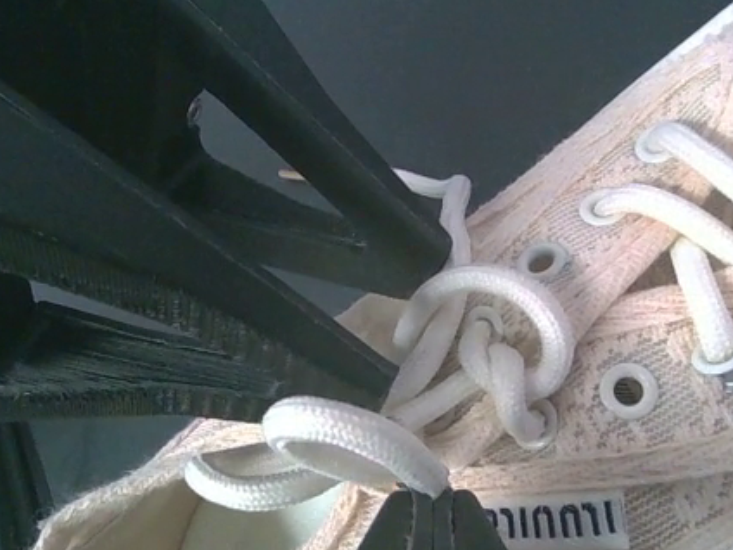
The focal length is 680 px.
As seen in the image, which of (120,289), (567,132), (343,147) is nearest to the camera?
(120,289)

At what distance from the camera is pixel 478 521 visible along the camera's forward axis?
0.08 meters

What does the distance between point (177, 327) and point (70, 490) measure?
0.783 ft

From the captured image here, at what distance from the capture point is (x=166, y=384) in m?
0.11

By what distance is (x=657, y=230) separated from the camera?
110mm

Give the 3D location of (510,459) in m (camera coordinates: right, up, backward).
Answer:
(0.025, -0.031, -0.114)

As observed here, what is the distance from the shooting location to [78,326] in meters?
0.12

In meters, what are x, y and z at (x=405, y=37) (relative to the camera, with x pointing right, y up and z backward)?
(0.015, 0.089, -0.255)

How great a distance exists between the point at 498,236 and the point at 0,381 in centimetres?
8.9

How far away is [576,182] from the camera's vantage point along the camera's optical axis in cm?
12.4

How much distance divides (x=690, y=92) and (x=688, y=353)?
4.7 cm

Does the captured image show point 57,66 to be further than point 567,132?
No

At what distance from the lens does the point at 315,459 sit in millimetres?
97

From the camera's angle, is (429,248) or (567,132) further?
(567,132)

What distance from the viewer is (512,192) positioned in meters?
0.13

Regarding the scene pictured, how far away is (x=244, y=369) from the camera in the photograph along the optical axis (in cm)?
10.6

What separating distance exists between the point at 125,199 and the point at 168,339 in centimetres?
3.5

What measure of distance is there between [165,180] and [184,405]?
4.9 centimetres

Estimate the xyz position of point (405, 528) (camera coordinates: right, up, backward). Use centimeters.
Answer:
(0.5, -2.9, -7.7)

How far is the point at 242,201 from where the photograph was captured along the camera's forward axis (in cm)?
13.8

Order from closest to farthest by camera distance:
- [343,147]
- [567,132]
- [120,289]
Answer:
[120,289] → [343,147] → [567,132]

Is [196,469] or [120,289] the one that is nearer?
[120,289]
